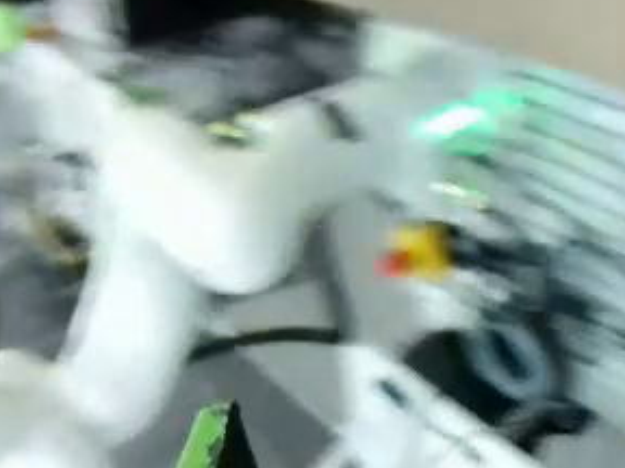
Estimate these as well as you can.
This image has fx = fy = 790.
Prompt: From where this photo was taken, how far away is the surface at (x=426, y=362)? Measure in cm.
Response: 108.0

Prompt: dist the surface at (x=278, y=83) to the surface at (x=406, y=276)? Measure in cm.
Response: 173.5

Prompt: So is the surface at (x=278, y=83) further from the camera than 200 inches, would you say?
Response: no

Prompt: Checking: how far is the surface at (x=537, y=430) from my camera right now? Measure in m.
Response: 0.977

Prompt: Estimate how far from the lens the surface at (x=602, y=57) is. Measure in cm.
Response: 55.7

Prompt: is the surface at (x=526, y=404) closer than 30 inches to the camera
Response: no

